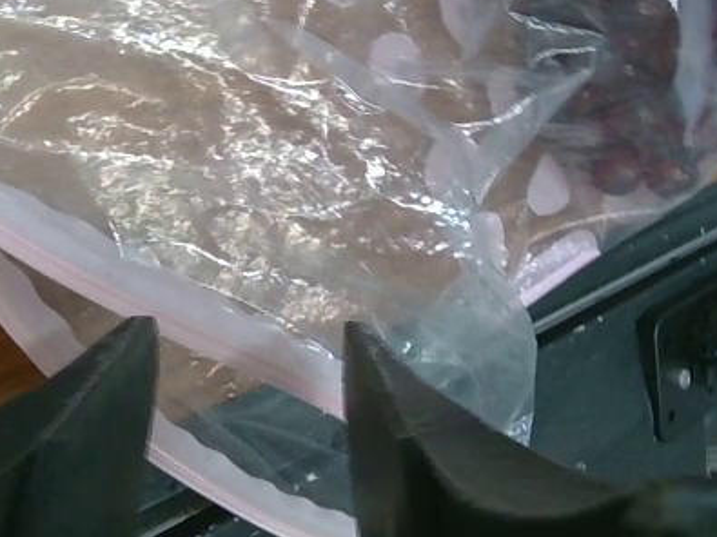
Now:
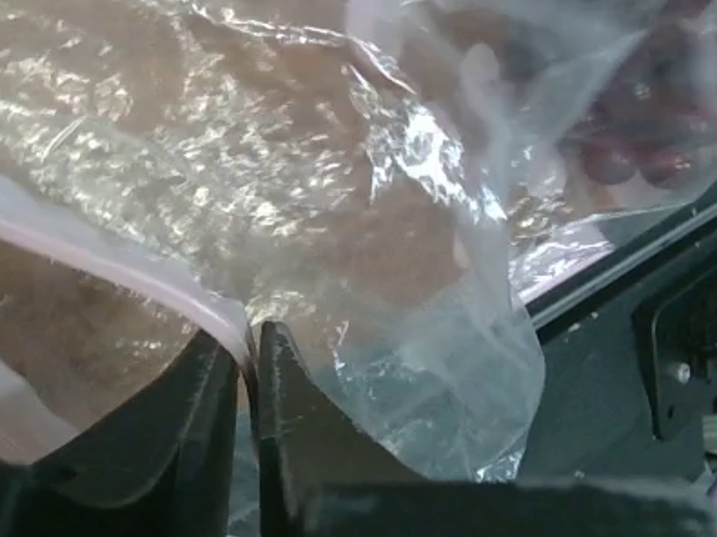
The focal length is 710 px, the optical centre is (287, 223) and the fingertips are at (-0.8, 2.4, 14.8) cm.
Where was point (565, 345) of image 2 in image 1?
[571, 344]
